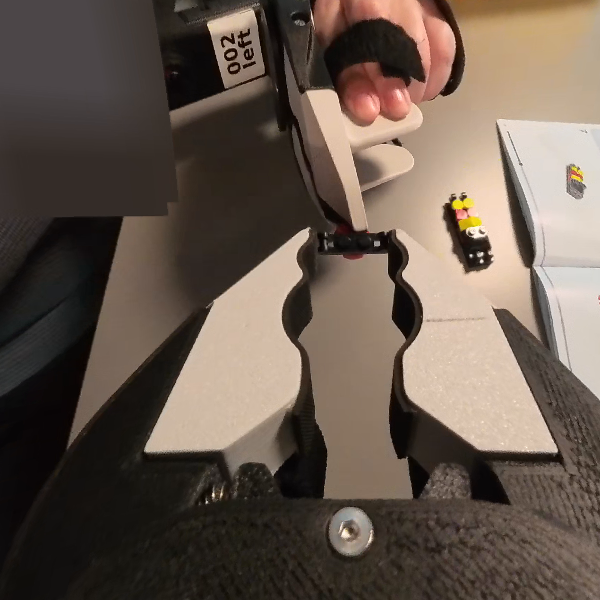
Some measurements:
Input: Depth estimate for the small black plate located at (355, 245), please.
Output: 15.0 centimetres.
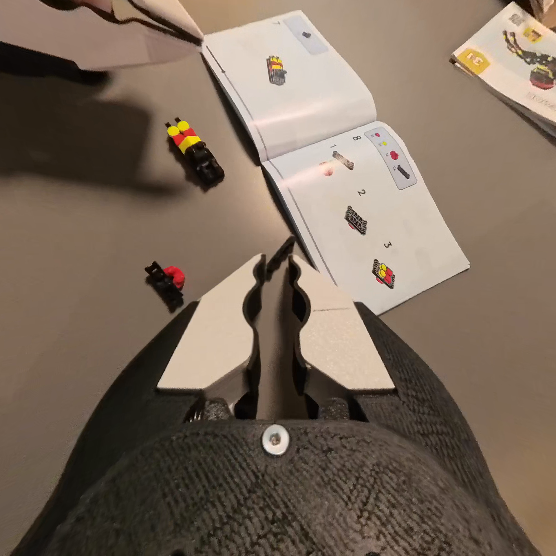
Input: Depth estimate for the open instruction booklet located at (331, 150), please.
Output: 17.3 centimetres.
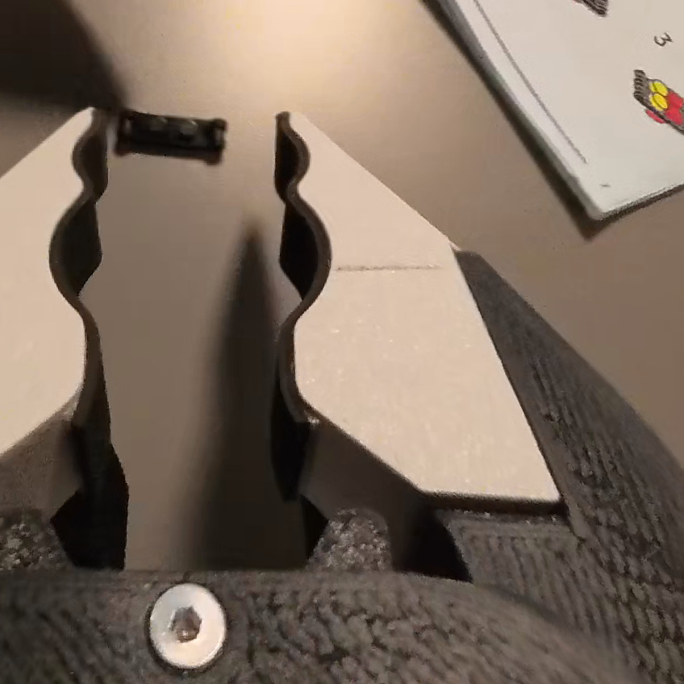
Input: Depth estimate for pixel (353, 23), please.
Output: 18.2 centimetres.
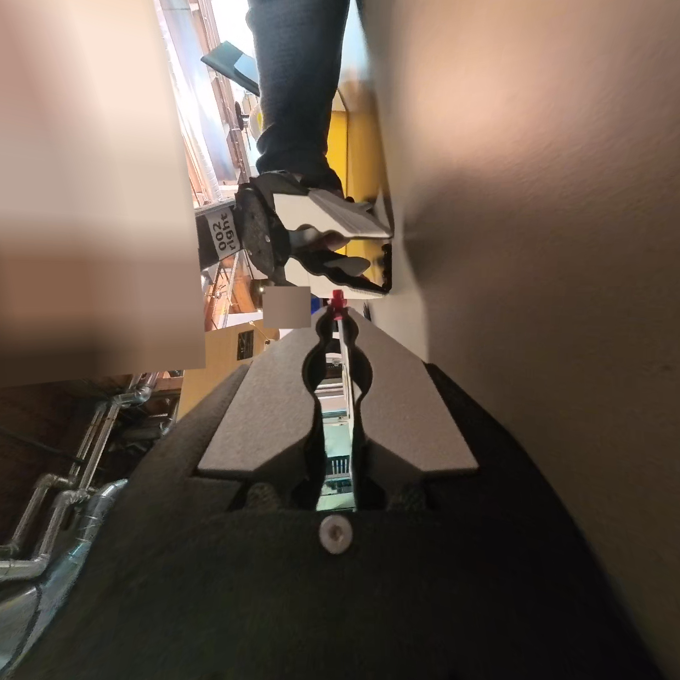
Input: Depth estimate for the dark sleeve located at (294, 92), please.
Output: 26.0 centimetres.
